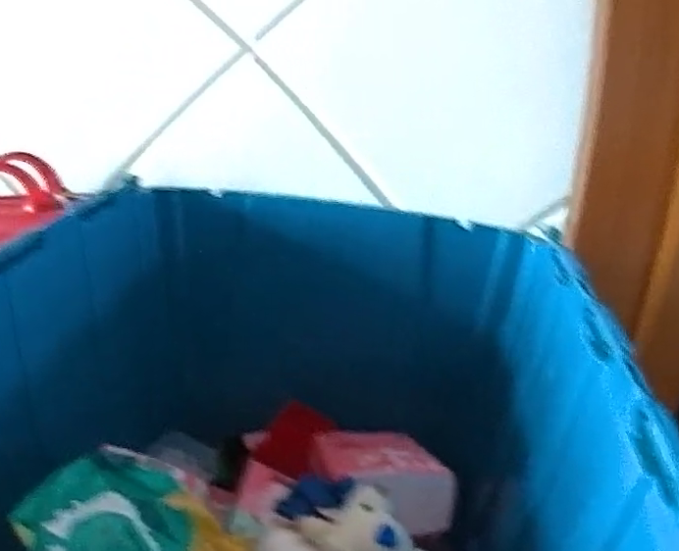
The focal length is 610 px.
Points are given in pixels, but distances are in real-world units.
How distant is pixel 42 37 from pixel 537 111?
70.1 centimetres

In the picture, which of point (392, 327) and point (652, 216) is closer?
point (392, 327)

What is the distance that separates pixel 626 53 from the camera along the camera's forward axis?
24.38 inches

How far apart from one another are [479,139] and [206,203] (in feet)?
1.313

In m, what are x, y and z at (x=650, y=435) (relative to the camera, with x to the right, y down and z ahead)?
(0.141, 0.062, 0.240)

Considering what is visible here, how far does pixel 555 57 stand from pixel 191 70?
19.05 inches

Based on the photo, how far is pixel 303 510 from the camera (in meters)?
0.358

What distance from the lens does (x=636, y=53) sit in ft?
2.023

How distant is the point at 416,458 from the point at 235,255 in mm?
262

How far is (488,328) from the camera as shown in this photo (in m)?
0.563

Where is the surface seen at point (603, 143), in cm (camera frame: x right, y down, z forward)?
(31.1, -16.9, 66.0)

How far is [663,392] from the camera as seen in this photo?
0.714 metres

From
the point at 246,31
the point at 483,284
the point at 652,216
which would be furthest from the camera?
the point at 246,31

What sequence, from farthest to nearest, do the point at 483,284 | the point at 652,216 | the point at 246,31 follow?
the point at 246,31 → the point at 652,216 → the point at 483,284

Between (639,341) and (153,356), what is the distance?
1.910 feet

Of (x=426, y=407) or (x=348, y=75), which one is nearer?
(x=426, y=407)

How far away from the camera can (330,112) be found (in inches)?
31.59

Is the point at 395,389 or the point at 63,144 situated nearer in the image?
the point at 395,389

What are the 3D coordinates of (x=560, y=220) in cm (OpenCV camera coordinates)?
(30.9, -9.0, 81.2)

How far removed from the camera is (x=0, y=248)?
357mm

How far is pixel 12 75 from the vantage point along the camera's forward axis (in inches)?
32.07

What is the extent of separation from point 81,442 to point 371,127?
553 mm

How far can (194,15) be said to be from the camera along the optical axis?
77.0 centimetres
